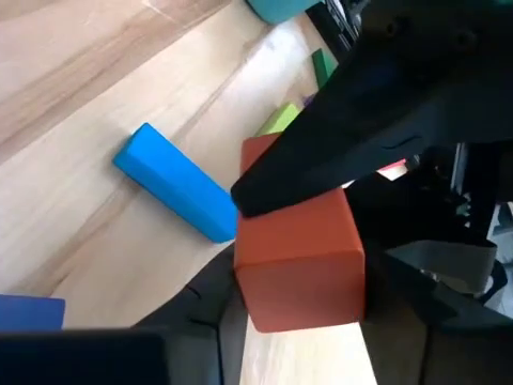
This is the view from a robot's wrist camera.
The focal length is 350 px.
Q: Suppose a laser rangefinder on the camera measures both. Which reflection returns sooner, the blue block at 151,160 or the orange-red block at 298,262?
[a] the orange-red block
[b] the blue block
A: [a] the orange-red block
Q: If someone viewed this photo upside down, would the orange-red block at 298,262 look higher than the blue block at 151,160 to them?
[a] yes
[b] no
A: [a] yes
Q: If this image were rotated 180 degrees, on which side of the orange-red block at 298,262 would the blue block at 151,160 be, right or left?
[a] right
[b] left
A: [a] right
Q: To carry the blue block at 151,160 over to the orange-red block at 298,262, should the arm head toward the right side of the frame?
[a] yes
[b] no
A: [a] yes
